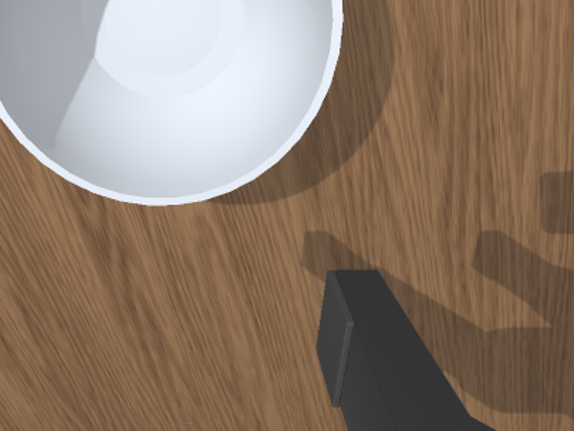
Is the spot at <493, 330> less than 570 millimeters out from the lens? Reply YES or NO.
YES
Pick the nearer of the bowl near <154, 30> and the spot at <527, 140>.
The bowl near <154, 30>, I think.
Find how much deeper the spot at <260, 238> is than the spot at <164, 161> in this image. Roughly is fine.
Just about 54 millimeters.
Please give distance of the spot at <493, 330> from the bowl near <154, 30>. Roughly is fine.
Roughly 224 millimeters.
what is distance of the spot at <299, 34> to the camera
Roughly is fine.
Somewhere near 191 millimeters.
What's the distance from my viewpoint to the spot at <29, 404>? Roughly is fine.
291 millimeters or so.
Estimate the camera's range to the spot at <4, 151>. Roughly is fine.
The spot at <4, 151> sits about 220 millimeters away.
